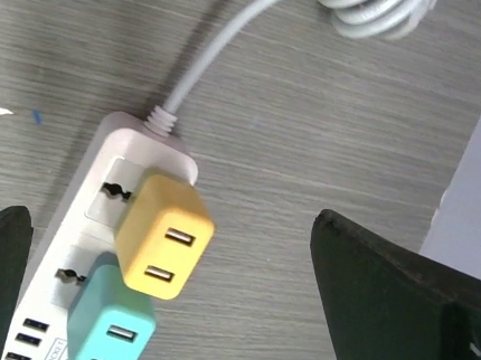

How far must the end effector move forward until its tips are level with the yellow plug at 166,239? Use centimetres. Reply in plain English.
That'd be 1.5 centimeters.
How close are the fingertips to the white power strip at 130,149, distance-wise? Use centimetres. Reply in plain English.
About 7.8 centimeters from the white power strip at 130,149.
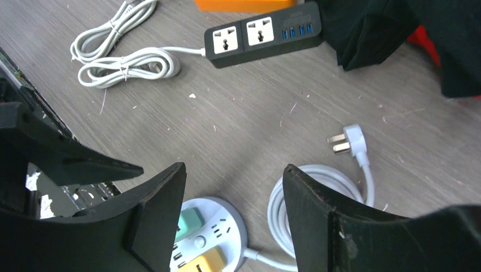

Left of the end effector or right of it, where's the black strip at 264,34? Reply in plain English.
For the black strip at 264,34, it's right.
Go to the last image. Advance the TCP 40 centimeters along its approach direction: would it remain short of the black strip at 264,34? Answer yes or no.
no
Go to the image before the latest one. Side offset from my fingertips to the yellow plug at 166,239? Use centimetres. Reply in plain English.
0.1 centimeters left.
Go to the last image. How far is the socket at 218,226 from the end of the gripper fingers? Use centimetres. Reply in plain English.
It's 17.9 centimeters.
